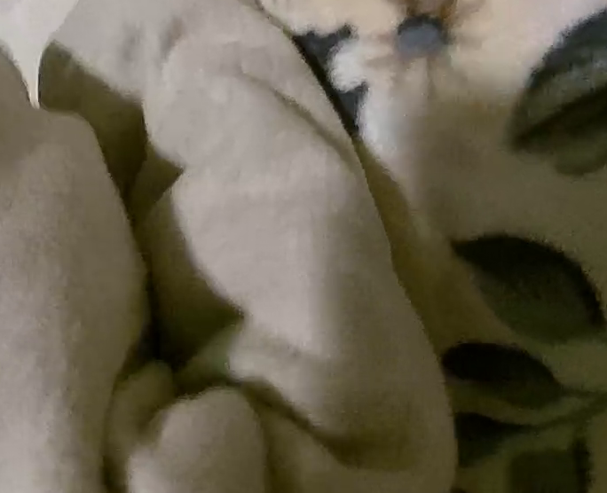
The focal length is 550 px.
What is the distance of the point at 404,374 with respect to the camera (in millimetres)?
85

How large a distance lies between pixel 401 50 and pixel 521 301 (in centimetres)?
6.2

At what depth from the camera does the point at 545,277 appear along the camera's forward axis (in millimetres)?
111

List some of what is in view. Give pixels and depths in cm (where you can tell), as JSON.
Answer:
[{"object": "floral blanket", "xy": [569, 74], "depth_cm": 9.5}, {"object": "cream sock", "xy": [133, 269]}]

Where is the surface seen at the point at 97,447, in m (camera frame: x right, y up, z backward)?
(-0.026, -0.027, -0.065)

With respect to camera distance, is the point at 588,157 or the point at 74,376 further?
the point at 588,157

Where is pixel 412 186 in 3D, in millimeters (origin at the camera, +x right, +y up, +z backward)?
(26, 14, -127)

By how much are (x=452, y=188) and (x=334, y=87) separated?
3.9 centimetres

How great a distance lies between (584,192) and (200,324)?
0.259ft

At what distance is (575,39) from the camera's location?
9.2cm

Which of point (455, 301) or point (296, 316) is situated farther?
point (455, 301)

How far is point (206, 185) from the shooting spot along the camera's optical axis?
3.60 inches

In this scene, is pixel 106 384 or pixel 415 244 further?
pixel 415 244

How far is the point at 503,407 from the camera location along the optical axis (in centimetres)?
12.5

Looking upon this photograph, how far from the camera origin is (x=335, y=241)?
8.6 cm

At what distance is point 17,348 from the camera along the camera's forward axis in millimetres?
64

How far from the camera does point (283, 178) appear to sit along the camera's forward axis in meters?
0.09
